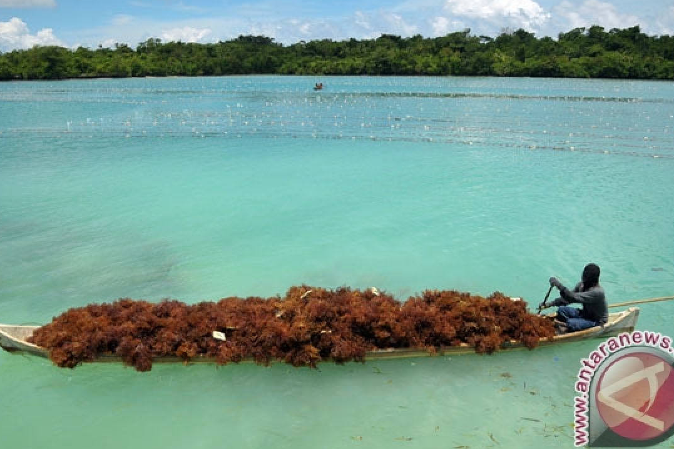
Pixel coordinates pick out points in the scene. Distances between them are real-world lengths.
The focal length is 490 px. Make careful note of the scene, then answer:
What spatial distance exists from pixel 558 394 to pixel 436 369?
1943 mm

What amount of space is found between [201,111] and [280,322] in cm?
4435

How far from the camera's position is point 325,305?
8.55 m

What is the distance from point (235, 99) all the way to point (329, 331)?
60018mm

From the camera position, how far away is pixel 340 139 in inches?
1304

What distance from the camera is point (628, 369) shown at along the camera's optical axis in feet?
19.4

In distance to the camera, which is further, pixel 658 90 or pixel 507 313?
pixel 658 90

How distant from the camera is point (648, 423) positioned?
20.9 feet

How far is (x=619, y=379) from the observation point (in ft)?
19.4

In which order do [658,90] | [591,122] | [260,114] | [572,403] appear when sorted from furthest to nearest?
[658,90] → [260,114] → [591,122] → [572,403]

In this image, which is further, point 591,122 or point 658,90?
point 658,90

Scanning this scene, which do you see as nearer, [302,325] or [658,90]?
[302,325]

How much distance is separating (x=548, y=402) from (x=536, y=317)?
1.51 m

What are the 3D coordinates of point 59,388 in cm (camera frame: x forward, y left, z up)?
(811, 453, -267)

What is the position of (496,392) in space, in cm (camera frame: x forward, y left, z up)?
(803, -258, -272)

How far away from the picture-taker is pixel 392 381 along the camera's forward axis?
8227 millimetres

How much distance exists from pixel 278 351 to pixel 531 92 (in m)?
72.5

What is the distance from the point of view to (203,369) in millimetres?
8430

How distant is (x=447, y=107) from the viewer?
170 ft

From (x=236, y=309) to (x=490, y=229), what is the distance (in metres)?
9.81

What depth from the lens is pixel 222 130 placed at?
1442 inches

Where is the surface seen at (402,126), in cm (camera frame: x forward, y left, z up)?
(3880, -519, 779)

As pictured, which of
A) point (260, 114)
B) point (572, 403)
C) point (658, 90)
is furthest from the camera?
point (658, 90)
